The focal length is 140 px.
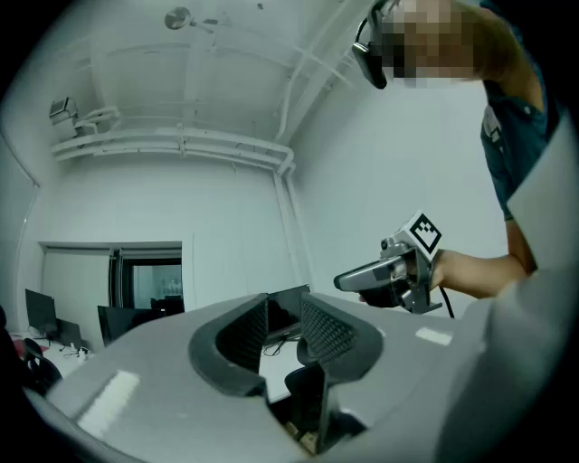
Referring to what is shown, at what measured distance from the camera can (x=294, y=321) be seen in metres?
1.04

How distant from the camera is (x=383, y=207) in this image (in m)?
0.98

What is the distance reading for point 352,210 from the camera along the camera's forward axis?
47.88 inches

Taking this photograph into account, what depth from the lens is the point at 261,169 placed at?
194.5 cm

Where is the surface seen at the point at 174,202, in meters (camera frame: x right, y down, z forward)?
(-1.177, -0.285, 1.162)

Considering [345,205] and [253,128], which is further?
[253,128]

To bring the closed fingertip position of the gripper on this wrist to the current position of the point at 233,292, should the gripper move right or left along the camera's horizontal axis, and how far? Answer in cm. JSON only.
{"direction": "left", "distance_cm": 50.0}

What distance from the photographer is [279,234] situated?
162.7 cm

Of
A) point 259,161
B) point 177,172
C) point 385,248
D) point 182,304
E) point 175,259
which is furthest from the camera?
point 259,161

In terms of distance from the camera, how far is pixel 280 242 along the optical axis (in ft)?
5.22

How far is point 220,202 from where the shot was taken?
142.5cm

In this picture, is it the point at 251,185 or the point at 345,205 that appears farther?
the point at 251,185

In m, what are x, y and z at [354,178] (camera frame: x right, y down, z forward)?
(0.645, -0.496, 1.206)

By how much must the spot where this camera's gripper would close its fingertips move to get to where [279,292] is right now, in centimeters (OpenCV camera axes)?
(-8.1, 47.8, 97.5)

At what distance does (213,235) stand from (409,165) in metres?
1.82

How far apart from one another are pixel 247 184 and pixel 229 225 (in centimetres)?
65.6

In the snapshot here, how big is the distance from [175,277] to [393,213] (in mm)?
2037

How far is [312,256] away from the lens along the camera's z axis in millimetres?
1596

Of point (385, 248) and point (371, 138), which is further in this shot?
point (371, 138)

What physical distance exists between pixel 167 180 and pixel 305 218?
5.670ft

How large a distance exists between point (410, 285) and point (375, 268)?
0.263 ft

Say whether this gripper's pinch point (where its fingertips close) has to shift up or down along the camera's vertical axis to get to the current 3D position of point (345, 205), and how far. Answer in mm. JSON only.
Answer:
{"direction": "up", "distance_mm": 291}

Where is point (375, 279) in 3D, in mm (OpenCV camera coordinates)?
(126, 72, 169)

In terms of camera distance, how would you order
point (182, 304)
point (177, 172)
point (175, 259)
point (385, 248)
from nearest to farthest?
1. point (385, 248)
2. point (182, 304)
3. point (175, 259)
4. point (177, 172)

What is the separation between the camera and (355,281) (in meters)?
0.18

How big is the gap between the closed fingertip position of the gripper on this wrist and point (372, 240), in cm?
117.0

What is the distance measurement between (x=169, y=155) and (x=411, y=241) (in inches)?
89.25
